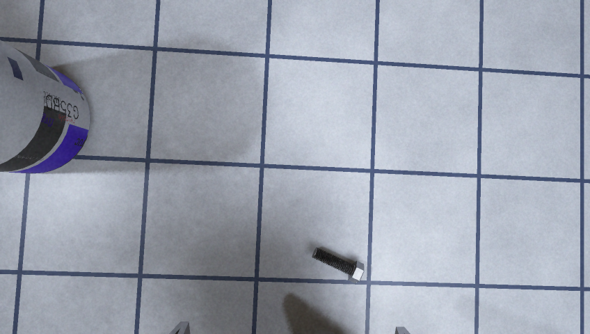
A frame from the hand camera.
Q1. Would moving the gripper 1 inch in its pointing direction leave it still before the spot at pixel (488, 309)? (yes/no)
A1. yes

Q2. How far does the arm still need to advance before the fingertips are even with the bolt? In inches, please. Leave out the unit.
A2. 2.1

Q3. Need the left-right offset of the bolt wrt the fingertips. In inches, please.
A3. right by 0.9

